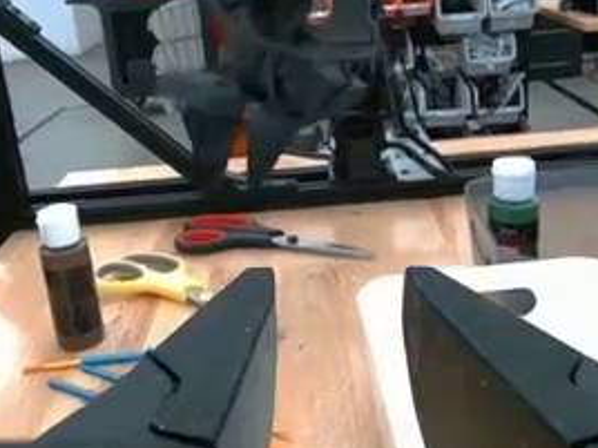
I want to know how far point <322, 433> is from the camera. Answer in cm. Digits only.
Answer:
40.7
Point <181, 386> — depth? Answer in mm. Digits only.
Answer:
68
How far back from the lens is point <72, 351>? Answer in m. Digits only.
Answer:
0.503
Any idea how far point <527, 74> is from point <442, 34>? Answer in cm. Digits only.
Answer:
30.5
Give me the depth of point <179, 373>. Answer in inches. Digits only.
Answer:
2.8
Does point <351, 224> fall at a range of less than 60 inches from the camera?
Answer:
yes
